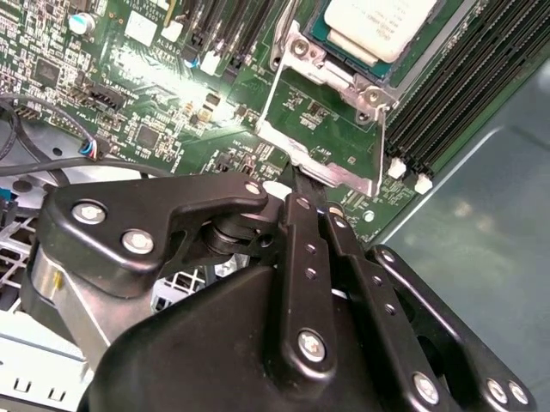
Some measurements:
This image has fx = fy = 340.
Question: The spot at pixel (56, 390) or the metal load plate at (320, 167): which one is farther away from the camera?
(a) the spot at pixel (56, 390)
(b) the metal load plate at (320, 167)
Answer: (a) the spot at pixel (56, 390)

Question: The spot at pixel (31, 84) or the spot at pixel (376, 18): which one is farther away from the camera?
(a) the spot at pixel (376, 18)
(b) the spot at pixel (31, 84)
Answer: (b) the spot at pixel (31, 84)

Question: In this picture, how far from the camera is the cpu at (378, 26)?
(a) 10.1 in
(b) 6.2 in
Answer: (b) 6.2 in

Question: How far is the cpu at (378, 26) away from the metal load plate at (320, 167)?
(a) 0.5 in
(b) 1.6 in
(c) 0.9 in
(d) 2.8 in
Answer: (d) 2.8 in

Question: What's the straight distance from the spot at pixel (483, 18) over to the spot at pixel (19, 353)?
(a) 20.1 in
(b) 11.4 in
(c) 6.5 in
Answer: (b) 11.4 in

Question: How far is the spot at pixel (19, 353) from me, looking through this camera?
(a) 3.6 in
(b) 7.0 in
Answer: (b) 7.0 in

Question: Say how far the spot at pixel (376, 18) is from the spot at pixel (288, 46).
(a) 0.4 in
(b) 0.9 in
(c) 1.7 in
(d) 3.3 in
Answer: (c) 1.7 in

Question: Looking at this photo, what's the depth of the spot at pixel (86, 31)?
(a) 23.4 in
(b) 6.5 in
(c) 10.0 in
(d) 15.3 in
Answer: (b) 6.5 in

